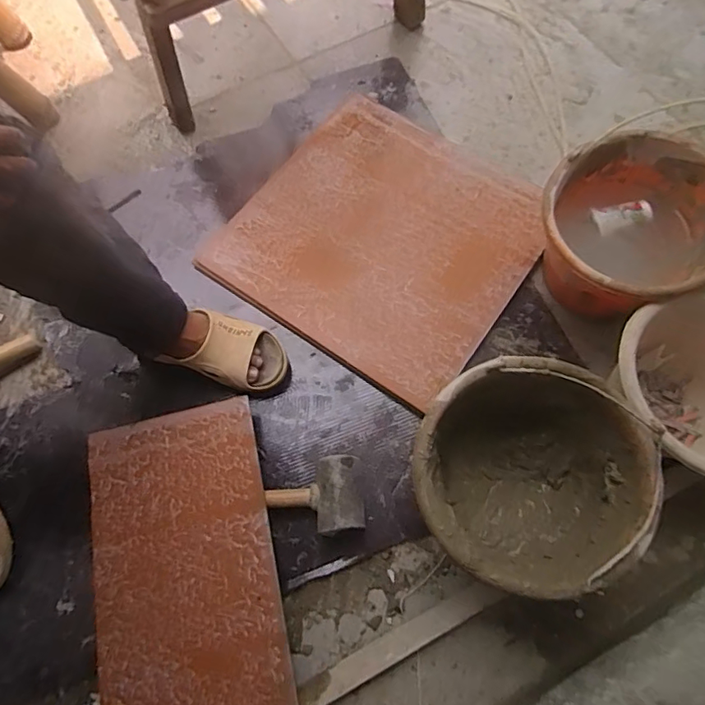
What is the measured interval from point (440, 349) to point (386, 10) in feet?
2.767

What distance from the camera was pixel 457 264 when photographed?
903 mm

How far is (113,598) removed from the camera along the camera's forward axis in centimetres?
69.2

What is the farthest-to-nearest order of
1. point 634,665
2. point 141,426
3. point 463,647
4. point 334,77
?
point 334,77
point 141,426
point 463,647
point 634,665

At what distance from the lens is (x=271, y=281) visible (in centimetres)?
88.6

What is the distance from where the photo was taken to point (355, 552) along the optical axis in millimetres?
738

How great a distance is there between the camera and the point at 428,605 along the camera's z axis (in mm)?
712

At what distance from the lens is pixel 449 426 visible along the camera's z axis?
2.596 ft

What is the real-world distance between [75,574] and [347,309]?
22.41 inches

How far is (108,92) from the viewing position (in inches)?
43.13

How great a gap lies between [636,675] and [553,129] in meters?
0.950

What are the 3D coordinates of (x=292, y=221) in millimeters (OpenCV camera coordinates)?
(-109, -239, 933)

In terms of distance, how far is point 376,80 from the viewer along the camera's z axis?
1090 mm

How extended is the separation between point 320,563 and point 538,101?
1.001 m

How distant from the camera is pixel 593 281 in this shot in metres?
0.716

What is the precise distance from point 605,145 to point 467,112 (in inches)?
14.17

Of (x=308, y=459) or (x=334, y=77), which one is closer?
(x=308, y=459)

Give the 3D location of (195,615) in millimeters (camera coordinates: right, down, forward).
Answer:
(-208, 348, 678)

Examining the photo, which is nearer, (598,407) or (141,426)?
(598,407)

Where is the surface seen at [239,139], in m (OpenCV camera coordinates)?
(-0.229, -0.433, 1.037)

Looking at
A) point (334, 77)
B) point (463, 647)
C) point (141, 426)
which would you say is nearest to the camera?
point (463, 647)

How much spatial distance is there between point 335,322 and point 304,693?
0.533m
